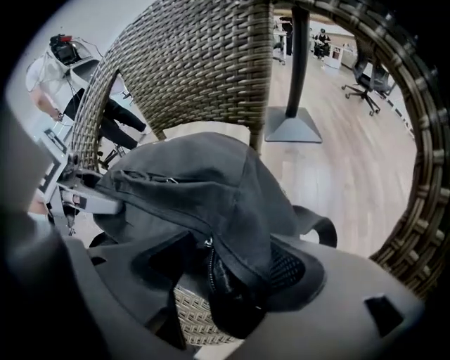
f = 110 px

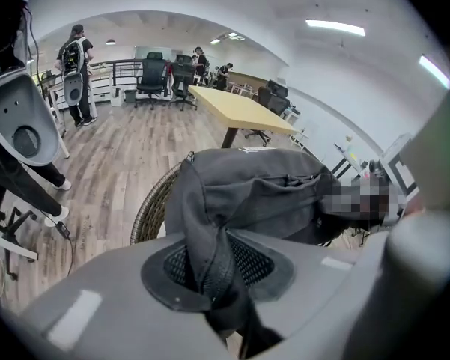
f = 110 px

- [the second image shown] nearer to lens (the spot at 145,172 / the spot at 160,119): spot at 145,172
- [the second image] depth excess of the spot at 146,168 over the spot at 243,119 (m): 0.537
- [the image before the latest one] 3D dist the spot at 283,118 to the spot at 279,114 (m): 0.053
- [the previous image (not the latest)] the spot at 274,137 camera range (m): 0.625
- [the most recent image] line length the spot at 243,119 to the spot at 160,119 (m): 1.850
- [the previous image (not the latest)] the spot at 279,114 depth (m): 0.676
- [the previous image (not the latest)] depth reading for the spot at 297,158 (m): 0.547
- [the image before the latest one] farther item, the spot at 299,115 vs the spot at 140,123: spot at 140,123
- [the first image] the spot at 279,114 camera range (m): 0.678
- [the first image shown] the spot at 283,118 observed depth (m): 0.654
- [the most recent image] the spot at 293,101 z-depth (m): 3.074
